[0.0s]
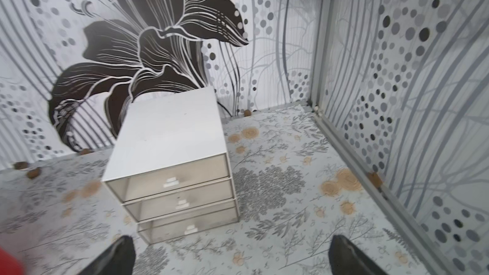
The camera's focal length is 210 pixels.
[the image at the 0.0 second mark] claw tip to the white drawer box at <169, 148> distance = 202 millimetres.
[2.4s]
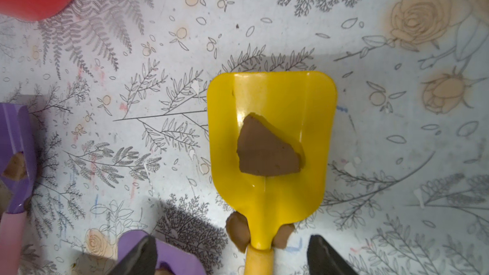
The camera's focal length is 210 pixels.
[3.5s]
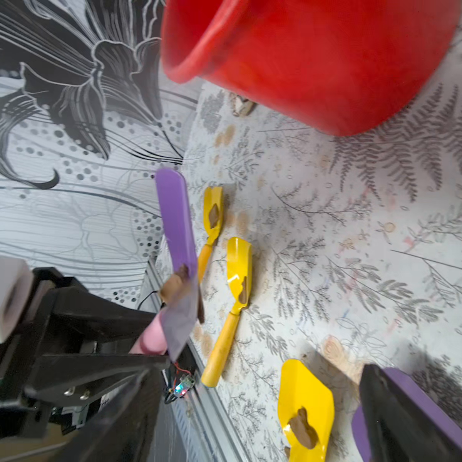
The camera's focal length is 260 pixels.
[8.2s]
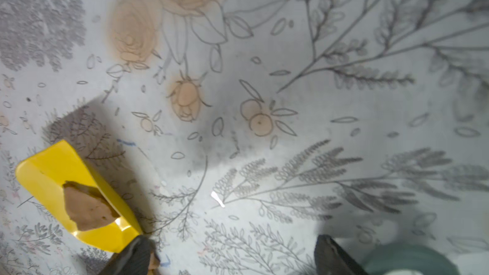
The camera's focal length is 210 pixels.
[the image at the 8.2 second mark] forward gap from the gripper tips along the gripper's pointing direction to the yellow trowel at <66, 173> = 40 millimetres.
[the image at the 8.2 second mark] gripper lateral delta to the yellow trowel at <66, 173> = Left: 104 millimetres.
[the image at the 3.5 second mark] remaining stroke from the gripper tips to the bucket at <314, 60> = 137 millimetres.
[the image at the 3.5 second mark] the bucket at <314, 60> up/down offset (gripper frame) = Up: 106 millimetres.
